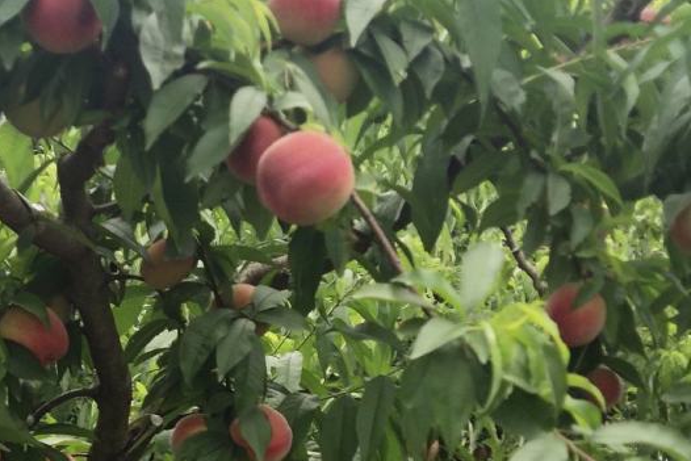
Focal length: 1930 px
which farther point (58, 100) or point (221, 340) = point (221, 340)
the ripe peach at (305, 177) distance from lens (meters) = 1.44
depth to point (586, 283) (meters) = 1.61
point (527, 336) depth value (meters) = 1.32
spatial distance point (527, 336) to the ripe peach at (305, 177) (meters) = 0.23
d(point (221, 340), point (586, 283)) (meters) = 0.36
